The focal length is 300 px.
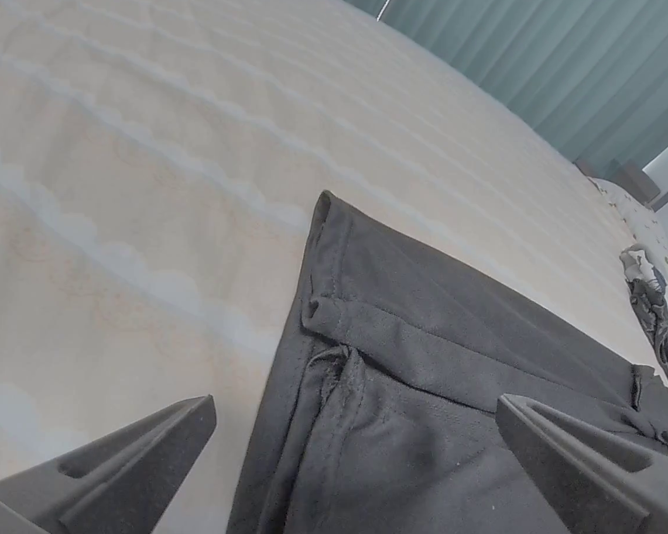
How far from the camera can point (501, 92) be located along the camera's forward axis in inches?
49.42

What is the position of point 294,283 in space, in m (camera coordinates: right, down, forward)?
(-0.021, 0.009, 0.157)

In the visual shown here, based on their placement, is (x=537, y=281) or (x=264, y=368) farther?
(x=537, y=281)

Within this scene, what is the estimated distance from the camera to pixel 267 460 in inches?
3.99

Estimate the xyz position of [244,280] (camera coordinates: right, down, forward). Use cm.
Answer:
(-4.4, 0.7, 14.6)

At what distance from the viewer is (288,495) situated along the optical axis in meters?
0.093

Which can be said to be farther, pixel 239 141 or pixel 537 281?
pixel 537 281

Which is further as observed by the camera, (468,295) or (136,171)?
(468,295)

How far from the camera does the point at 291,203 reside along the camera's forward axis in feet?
0.619

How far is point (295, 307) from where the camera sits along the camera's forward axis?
147 millimetres

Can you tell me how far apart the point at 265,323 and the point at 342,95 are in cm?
29.2

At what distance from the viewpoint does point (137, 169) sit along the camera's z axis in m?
0.151

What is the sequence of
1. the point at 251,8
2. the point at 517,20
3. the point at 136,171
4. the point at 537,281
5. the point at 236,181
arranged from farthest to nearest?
the point at 517,20, the point at 251,8, the point at 537,281, the point at 236,181, the point at 136,171

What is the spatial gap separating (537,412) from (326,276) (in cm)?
11.1

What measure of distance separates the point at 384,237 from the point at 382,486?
137 millimetres

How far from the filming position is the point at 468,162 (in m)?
0.380

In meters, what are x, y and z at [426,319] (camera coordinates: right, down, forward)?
(0.053, 0.031, 0.169)

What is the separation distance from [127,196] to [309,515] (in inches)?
6.49

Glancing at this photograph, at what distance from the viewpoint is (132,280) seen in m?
0.120

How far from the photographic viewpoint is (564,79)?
1.097m

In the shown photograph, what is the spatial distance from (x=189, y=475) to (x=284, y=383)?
5.2 centimetres

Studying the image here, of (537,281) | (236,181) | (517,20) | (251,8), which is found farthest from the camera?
(517,20)

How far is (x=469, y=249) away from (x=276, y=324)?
0.190 metres
